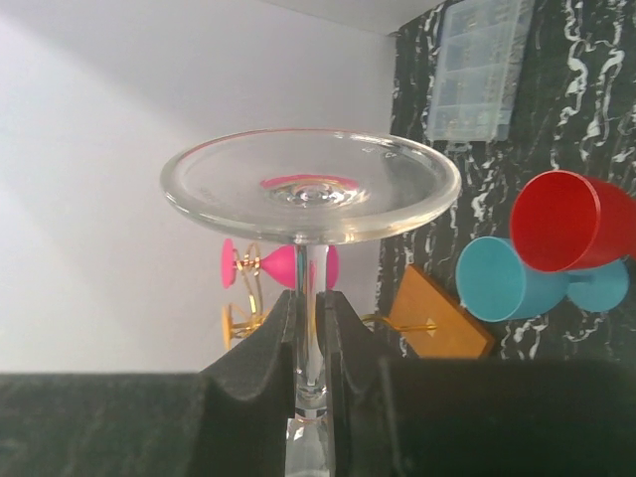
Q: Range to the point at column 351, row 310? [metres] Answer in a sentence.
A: I'd say 0.119 m.
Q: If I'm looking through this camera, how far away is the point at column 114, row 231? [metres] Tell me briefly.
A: About 0.740 m.
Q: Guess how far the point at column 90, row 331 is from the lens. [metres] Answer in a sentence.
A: That's 0.742 m.
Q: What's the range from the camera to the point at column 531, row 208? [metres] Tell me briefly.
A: Roughly 0.387 m.
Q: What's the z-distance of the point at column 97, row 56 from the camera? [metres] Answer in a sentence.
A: It's about 0.699 m away.
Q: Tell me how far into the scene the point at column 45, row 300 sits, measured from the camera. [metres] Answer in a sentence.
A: It's about 0.708 m away.
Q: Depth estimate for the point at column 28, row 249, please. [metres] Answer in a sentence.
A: It's roughly 0.690 m from the lens.
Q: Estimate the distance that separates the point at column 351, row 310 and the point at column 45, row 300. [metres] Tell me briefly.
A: Approximately 0.753 m.
